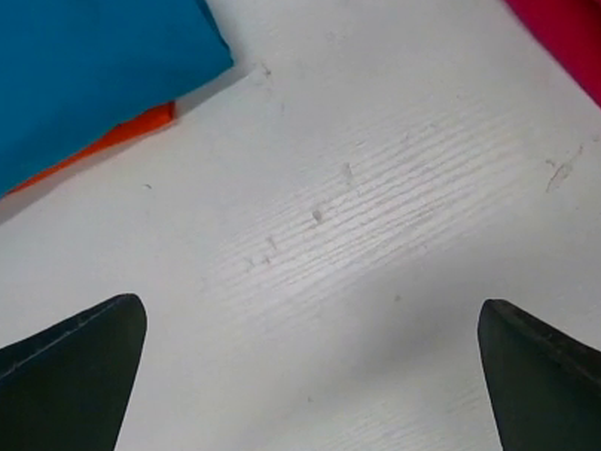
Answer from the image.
How much distance separates the camera from the point at x=112, y=203? In cm, please. -> 35.2
Along the viewing direction, how far away is the point at x=48, y=100? In cm, please. -> 30.4
what depth is the point at x=265, y=371 at
In cm, please. -> 32.7
Please tell me the depth of the point at x=66, y=347 as seen from the camera. In cm, please. -> 11.1
Give me the depth of the point at x=455, y=302. In cm, please. -> 30.4
For this image, determine the depth of the point at x=64, y=21. In cm, please. -> 30.5
Find the distance between the point at x=394, y=82 and the camera. In cm, please. -> 31.4
